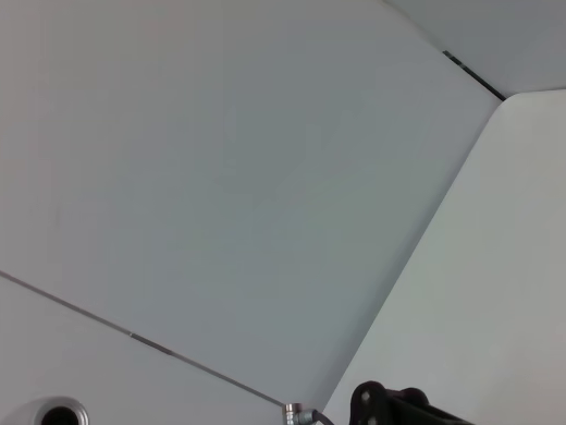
Tell me the distance from the viewpoint to the spot at pixel (204, 257). [centimeters] Reply in plain English.
63.5 centimetres, roughly.
How much is the distance from the spot at pixel (283, 385) to the spot at pixel (319, 323), in centimeters? Reply in plain English.
Around 7.3 centimetres.
More than 30 centimetres between the camera and the spot at pixel (431, 84)? Yes or no?
yes
Using depth, how far is the spot at pixel (406, 259) from the spot at pixel (204, 257), in centimeters? Reply in plain English.
Around 22.1 centimetres, point to point.
